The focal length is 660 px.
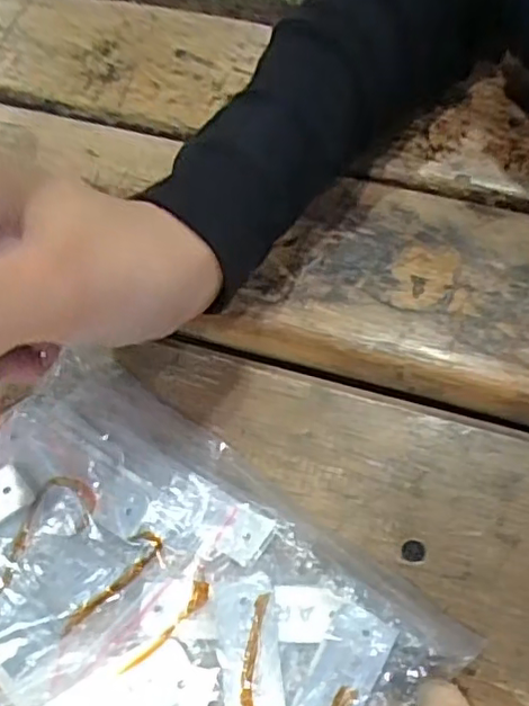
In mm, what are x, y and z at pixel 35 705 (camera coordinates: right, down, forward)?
(-65, 100, 179)

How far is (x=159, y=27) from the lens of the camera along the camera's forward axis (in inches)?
15.08

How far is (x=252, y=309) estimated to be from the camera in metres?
0.26

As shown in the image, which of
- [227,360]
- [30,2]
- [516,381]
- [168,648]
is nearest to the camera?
[168,648]

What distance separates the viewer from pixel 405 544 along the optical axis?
0.20 metres

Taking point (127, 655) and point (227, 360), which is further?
point (227, 360)

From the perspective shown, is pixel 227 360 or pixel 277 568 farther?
pixel 227 360

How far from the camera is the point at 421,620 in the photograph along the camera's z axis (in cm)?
18.4

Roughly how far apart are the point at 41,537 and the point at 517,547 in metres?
0.15

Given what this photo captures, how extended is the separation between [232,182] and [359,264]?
0.184 feet

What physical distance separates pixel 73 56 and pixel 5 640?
288 mm

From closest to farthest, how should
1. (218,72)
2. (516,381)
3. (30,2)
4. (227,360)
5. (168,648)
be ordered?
(168,648), (516,381), (227,360), (218,72), (30,2)

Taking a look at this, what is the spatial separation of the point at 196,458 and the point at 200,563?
1.57 inches

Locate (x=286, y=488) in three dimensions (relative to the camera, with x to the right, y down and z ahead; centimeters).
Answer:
(0.8, 4.6, 22.1)

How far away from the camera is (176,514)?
0.704ft

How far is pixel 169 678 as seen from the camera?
6.98 inches

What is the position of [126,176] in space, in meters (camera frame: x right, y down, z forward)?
(-0.057, -0.071, 0.313)

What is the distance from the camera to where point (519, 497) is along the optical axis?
206 millimetres

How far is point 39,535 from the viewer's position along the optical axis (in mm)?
212

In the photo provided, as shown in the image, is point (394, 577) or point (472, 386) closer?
point (394, 577)

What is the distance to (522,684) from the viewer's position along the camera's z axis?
17.1 centimetres

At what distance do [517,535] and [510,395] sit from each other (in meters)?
0.05
